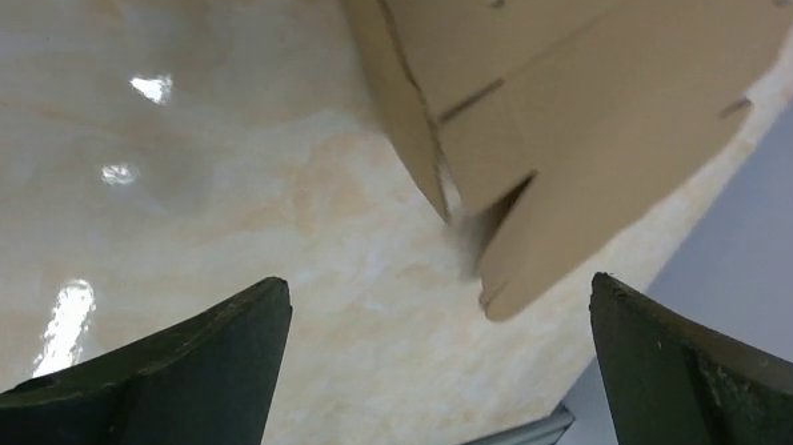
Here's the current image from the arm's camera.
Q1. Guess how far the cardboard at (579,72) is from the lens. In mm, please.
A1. 240 millimeters.

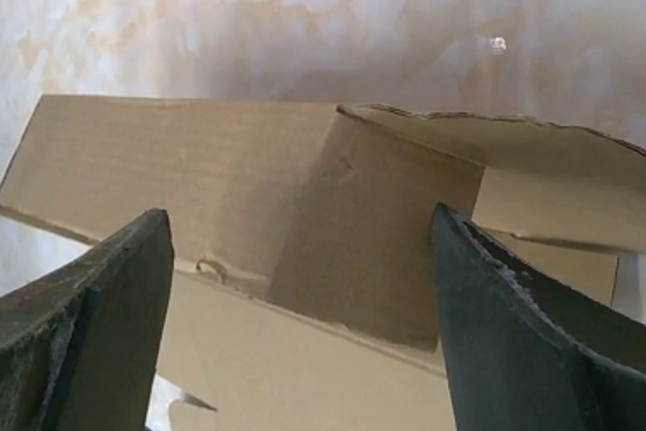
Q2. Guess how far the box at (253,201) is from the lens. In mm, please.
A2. 164 millimeters.

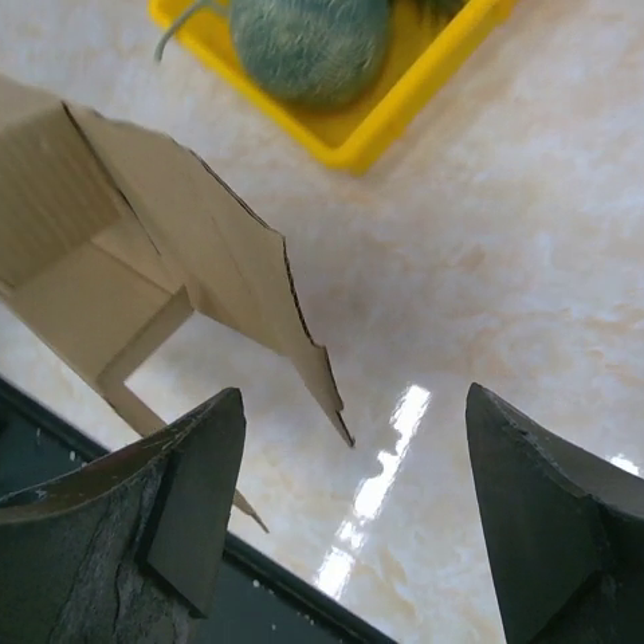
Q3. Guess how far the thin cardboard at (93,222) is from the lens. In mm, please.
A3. 171 millimeters.

